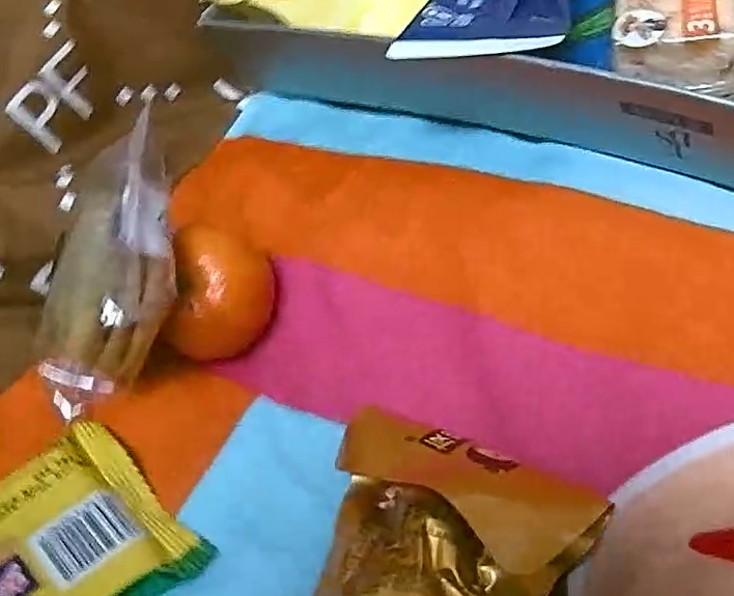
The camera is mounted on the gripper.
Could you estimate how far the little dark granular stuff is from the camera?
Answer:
The camera can't see the little dark granular stuff from here.
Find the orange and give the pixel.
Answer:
(218, 294)
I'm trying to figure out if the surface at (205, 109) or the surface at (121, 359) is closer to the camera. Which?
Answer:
the surface at (121, 359)
